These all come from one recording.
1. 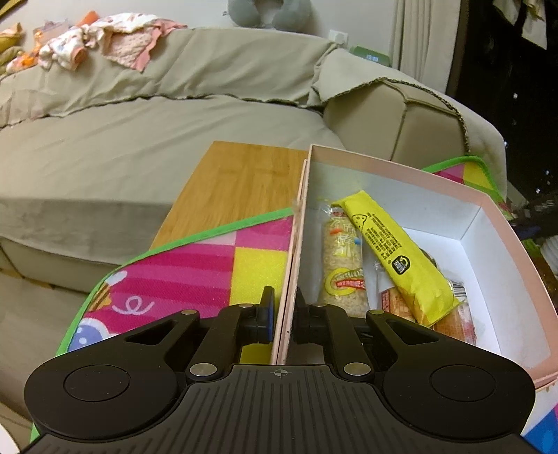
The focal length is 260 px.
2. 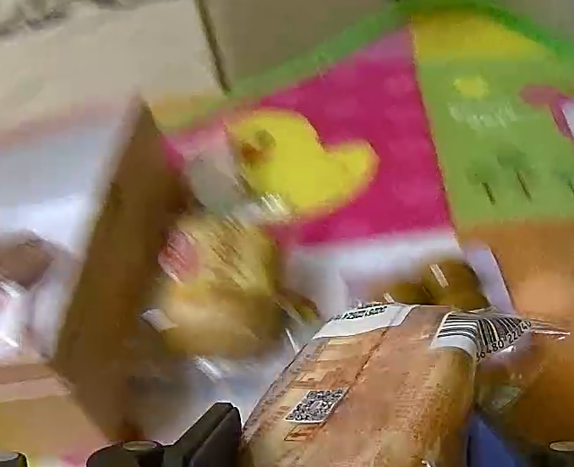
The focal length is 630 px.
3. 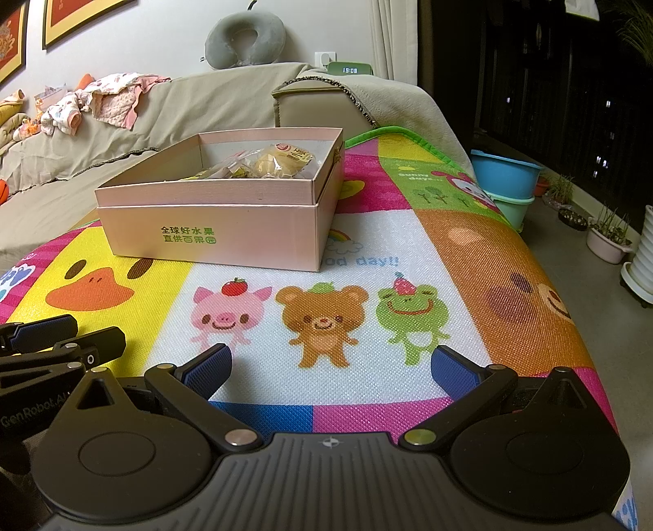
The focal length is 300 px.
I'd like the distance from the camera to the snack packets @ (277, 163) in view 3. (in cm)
28.5

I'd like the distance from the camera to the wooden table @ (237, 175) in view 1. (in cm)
30.8

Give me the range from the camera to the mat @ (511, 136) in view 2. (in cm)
37.1

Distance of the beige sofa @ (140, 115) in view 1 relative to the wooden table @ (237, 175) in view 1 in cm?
53.3

